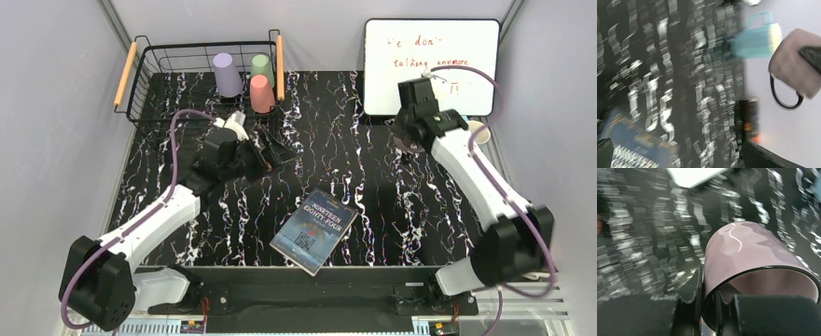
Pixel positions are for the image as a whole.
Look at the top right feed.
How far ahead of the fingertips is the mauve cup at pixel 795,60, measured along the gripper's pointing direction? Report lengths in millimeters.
201 millimeters.
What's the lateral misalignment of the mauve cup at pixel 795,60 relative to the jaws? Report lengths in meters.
Right 0.175 meters.
